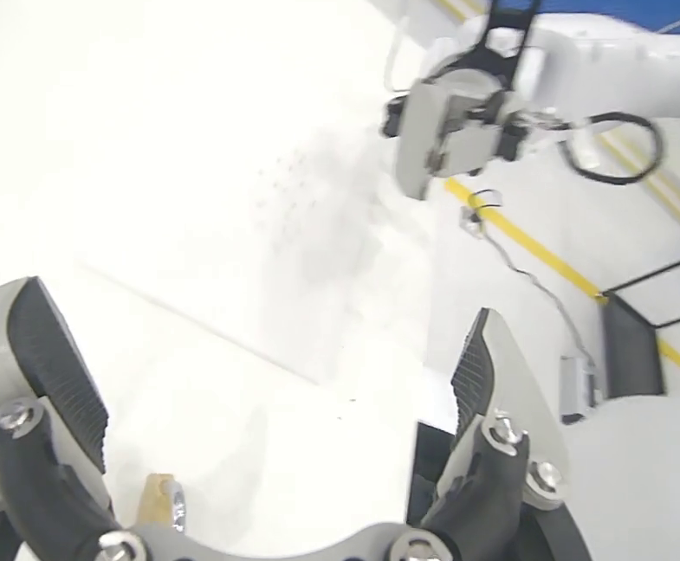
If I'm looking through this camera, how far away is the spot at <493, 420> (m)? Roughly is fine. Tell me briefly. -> It's about 0.09 meters away.
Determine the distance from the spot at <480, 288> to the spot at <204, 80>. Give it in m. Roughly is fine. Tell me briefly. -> About 1.52 meters apart.
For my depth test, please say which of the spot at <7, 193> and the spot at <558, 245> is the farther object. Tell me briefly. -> The more distant is the spot at <558, 245>.
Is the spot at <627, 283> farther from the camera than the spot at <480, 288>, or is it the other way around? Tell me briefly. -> The spot at <627, 283> is further away.
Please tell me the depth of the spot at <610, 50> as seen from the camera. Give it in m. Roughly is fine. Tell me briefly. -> It's roughly 0.35 meters from the lens.
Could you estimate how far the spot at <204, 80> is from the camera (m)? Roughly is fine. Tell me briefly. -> The depth is 0.38 meters.
